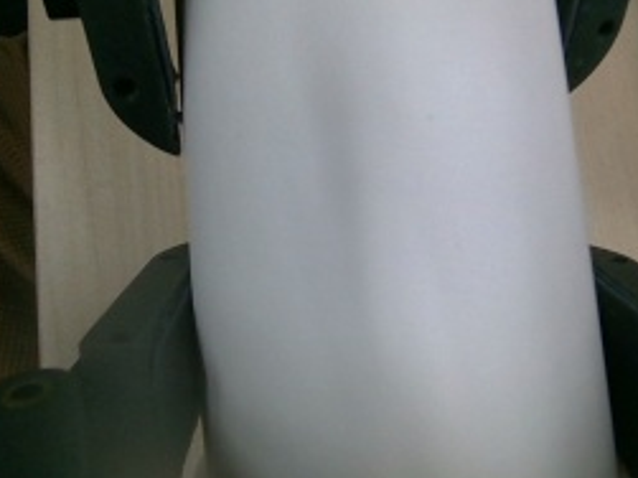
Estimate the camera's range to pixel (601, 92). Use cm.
I'd estimate 16.6 centimetres.
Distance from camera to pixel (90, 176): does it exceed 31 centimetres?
No
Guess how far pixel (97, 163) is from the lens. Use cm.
Around 15.7 centimetres.
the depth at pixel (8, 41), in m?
Roughly 0.284 metres.
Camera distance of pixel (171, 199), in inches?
Estimated at 6.1 inches.
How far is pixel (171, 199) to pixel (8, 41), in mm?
Straight line: 195 millimetres.
